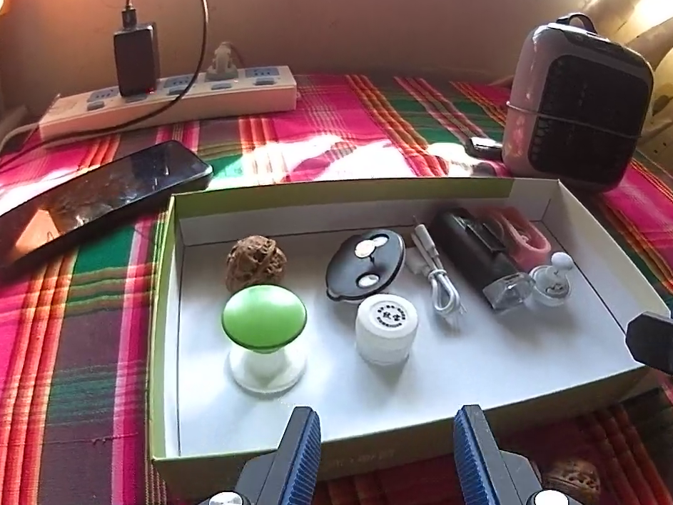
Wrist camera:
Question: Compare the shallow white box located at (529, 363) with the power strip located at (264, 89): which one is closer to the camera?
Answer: shallow white box

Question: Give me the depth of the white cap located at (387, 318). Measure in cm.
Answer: 18.7

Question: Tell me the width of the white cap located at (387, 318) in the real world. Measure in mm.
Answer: 26

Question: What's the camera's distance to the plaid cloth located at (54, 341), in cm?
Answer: 17.3

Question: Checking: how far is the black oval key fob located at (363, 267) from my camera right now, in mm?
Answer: 210

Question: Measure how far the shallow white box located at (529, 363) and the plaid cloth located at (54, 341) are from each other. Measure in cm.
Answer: 23.7

